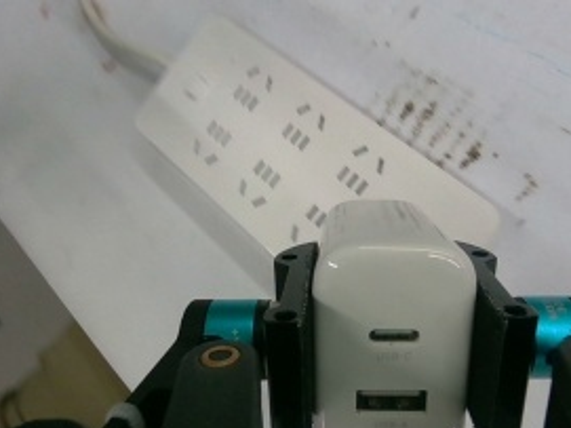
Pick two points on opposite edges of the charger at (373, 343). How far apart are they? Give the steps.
Physical size: about 2.8 cm
Endpoints: (317, 343), (468, 343)
Size in pixels = 468 - 317 = 151 px
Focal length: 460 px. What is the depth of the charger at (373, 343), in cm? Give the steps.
Depth = focal length * physical size / size in pixels = 460 * 2.8 / 151 = 8.5 cm
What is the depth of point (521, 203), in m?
0.230
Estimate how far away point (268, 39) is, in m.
0.297
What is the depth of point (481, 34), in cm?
25.2
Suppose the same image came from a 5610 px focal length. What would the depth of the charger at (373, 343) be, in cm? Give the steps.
Depth = focal length * physical size / size in pixels = 5610 * 2.8 / 151 = 104.0 cm
